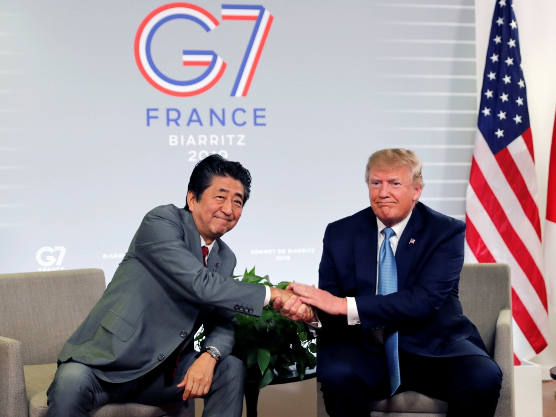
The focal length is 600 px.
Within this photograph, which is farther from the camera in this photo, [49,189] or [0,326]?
[49,189]

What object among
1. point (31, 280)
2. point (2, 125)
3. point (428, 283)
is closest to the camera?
point (428, 283)

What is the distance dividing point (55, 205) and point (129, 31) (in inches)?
49.3

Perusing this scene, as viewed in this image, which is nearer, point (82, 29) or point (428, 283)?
point (428, 283)

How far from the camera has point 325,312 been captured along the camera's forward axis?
8.26ft

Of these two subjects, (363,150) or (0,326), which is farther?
(363,150)

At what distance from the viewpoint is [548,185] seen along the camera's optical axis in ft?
13.5

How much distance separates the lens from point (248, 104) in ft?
13.5

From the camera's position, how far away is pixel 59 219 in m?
3.92

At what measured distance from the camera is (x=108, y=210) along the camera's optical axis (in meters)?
3.98

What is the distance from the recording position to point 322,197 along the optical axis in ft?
13.8

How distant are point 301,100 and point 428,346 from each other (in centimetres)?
220

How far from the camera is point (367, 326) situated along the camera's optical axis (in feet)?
7.92

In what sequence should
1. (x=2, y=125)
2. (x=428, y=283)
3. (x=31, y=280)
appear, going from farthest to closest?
(x=2, y=125) → (x=31, y=280) → (x=428, y=283)

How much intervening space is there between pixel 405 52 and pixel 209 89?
1.41 m

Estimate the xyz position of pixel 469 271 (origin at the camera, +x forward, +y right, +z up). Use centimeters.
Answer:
(306, 97, -32)

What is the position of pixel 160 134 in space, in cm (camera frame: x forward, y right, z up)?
(402, -79, 49)

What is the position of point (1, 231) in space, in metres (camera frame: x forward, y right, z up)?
(3.85, -1.79, -0.15)

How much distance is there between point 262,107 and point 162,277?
2.06 metres

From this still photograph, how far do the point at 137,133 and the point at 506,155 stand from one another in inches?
98.3

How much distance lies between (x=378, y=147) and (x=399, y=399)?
2.21 m

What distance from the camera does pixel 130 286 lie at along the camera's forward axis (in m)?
2.35

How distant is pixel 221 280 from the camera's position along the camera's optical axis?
7.68 feet
